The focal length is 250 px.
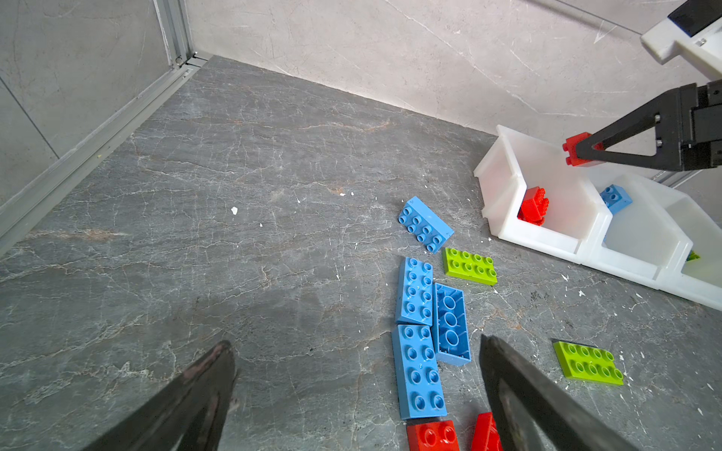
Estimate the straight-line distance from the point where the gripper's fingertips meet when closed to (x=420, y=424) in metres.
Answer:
0.146

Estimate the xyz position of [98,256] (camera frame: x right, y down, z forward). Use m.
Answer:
(-0.227, 0.034, 0.218)

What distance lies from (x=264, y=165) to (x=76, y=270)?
19.5 centimetres

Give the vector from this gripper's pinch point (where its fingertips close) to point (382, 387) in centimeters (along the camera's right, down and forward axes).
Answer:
(1.9, 8.6, 12.0)

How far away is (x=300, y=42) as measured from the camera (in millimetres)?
482

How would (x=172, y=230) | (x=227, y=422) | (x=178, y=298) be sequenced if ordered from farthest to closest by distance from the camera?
(x=172, y=230) → (x=178, y=298) → (x=227, y=422)

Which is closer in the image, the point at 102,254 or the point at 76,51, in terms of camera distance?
the point at 102,254

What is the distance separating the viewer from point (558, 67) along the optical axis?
500 millimetres

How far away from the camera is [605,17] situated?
44.0 centimetres

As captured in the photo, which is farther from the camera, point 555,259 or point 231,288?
point 555,259

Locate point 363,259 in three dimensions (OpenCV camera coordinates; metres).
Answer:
(0.004, 0.046, 0.286)

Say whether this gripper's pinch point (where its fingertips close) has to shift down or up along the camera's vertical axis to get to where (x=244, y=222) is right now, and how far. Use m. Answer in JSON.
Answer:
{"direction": "up", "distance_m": 0.044}

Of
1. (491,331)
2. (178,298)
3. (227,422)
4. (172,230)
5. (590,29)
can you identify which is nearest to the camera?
(227,422)

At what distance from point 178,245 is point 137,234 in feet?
0.126

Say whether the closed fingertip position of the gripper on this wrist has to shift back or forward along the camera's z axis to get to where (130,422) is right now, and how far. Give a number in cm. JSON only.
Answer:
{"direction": "back", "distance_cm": 3.5}

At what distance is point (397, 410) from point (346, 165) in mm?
280

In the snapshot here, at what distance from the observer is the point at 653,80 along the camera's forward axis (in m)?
0.510

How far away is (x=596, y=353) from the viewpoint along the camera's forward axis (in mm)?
277

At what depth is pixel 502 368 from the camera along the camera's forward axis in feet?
0.270

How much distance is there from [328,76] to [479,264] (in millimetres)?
441

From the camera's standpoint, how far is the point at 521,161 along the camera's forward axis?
1.421 feet

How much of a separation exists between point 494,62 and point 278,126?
1.425ft

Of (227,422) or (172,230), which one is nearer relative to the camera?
(227,422)

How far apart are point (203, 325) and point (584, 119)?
79.0cm

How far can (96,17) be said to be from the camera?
1.081 ft

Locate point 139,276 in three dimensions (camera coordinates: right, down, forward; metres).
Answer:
(-0.191, 0.049, 0.217)

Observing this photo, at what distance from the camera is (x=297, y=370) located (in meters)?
0.205
